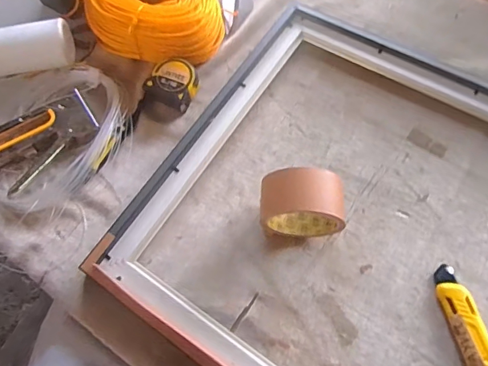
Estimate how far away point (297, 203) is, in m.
0.467
